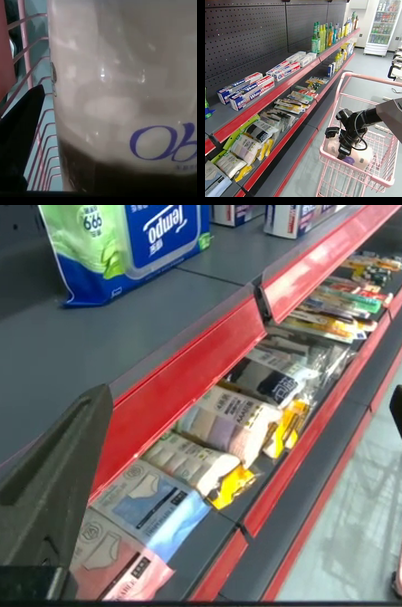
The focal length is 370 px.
How do the spot at pixel (289, 272) and the shelf at (2, 396) compare, which is closer to the camera? Answer: the shelf at (2, 396)
Let me know the depth of the spot at pixel (351, 244). Measure in inches. Answer: about 19.0 inches
Report the depth value at the spot at pixel (276, 473). Measure in inches. Answer: about 27.5 inches
